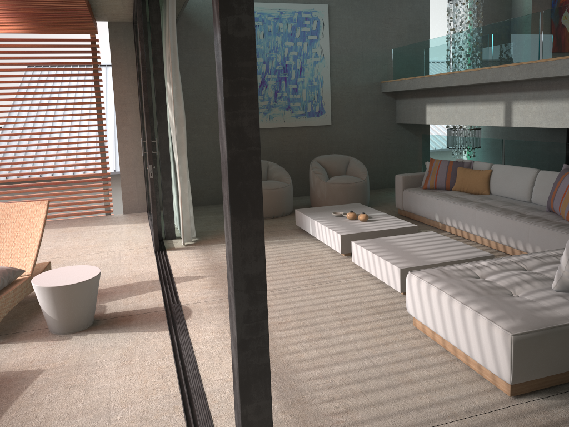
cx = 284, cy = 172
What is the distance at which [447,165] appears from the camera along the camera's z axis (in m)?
6.48

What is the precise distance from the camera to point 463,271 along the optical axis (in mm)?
3311

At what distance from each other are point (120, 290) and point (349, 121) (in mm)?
5472

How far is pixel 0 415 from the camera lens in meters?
2.61

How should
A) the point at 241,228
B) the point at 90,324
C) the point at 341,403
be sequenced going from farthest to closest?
the point at 90,324
the point at 341,403
the point at 241,228

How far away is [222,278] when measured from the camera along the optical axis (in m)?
4.56

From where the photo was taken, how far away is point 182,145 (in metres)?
5.66

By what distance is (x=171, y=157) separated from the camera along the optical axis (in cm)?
617

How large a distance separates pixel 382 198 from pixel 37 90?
10.3m

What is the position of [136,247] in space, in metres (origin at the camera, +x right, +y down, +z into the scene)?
(-1.75, 0.89, 5.83)

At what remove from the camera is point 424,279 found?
3.21 metres

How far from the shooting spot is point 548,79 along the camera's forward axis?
18.8 ft

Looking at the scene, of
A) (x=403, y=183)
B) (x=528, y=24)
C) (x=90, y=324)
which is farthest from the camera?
(x=403, y=183)

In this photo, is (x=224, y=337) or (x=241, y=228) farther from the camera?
(x=224, y=337)

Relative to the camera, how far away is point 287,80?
8.33 m

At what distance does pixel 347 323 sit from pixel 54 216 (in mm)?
5685

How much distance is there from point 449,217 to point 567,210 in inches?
54.4

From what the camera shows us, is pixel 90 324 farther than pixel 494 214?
No

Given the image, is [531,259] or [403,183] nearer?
[531,259]

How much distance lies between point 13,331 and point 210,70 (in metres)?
5.22

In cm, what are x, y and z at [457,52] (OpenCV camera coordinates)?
(250, -174, 713)

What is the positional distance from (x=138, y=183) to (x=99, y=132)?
99 centimetres

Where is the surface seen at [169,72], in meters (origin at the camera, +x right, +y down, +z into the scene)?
(-1.34, -1.16, 5.73)
